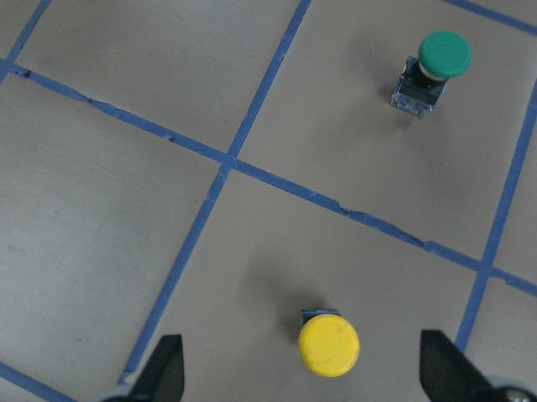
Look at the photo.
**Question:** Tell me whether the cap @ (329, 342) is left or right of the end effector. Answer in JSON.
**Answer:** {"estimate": "right"}

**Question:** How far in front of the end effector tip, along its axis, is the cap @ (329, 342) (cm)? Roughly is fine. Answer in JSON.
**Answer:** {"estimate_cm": 9}

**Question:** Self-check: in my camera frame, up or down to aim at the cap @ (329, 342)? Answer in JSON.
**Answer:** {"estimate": "down"}

